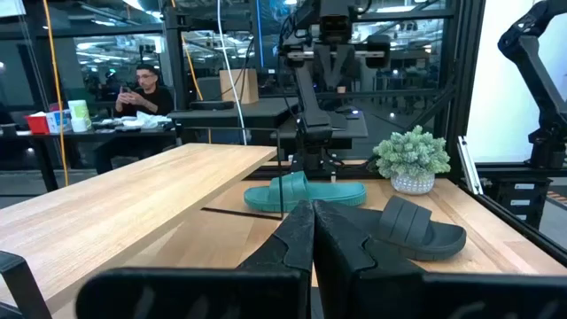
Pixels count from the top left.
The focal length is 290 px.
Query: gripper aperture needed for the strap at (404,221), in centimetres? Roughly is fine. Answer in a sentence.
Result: The span of the strap at (404,221) from edge to edge is 7 centimetres.
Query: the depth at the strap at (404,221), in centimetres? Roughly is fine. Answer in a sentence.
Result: The strap at (404,221) lies at roughly 44 centimetres from the camera.
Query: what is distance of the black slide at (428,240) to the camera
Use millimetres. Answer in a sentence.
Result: The black slide at (428,240) appears at a camera distance of 433 millimetres.
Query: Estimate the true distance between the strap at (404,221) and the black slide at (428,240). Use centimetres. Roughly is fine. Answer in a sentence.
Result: The black slide at (428,240) lies at a distance from the strap at (404,221) of about 5 centimetres.
